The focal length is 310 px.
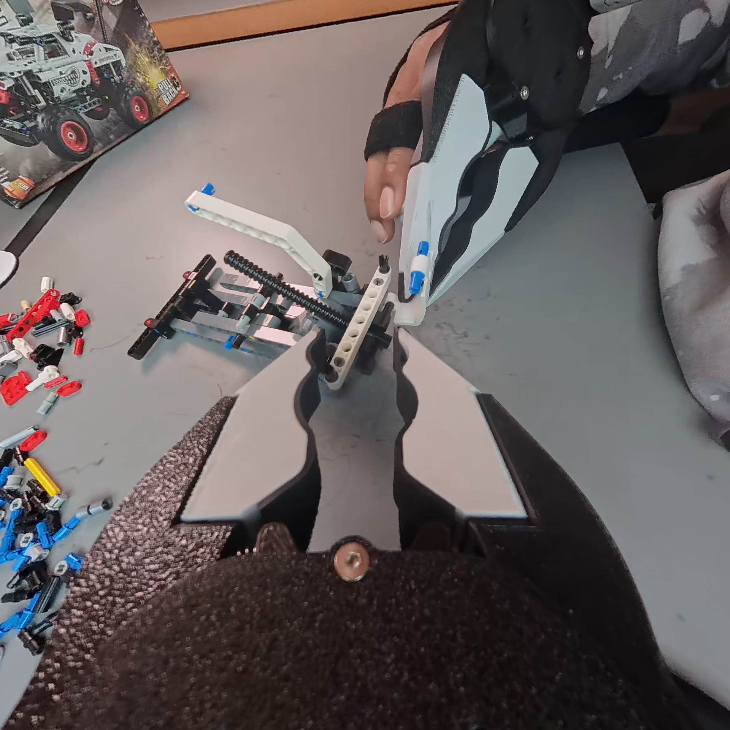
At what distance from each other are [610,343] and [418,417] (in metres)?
0.172

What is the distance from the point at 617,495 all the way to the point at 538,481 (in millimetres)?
126

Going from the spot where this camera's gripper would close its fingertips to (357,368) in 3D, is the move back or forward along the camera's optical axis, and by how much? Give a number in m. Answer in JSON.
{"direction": "forward", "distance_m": 0.035}

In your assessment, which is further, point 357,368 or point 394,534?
point 357,368

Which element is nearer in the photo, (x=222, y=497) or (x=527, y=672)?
(x=527, y=672)

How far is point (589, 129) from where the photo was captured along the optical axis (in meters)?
0.261

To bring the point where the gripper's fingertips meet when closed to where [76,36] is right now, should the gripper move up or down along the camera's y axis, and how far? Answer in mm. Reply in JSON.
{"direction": "up", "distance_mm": 338}

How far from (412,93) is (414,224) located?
0.245 ft

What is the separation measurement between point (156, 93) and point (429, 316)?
486mm

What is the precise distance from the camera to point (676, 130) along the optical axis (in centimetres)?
26.7

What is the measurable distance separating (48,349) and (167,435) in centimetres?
14.6

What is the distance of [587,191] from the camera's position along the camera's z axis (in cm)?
24.7

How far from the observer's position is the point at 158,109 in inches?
16.14

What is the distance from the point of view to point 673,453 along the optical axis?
15.7 centimetres

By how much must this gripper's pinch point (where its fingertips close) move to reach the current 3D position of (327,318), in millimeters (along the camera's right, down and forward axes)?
(-20, -10, 6)

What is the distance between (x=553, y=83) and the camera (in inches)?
6.07

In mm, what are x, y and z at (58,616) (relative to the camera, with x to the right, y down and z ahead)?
(-161, 132, 161)

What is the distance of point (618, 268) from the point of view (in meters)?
0.211

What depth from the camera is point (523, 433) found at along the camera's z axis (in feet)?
0.269

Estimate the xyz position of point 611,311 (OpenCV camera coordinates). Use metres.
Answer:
(0.159, -0.034, 0.197)

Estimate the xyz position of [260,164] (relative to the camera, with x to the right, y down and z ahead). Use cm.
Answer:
(-11.4, -21.8, 33.3)

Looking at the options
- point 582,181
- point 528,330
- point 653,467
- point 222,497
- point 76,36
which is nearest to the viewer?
point 222,497

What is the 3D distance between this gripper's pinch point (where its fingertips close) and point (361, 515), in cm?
9.7

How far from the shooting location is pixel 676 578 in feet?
0.446

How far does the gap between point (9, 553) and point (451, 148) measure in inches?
12.88

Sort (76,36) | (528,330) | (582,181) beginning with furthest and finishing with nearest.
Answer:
1. (76,36)
2. (582,181)
3. (528,330)

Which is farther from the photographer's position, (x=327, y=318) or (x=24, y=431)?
(x=24, y=431)
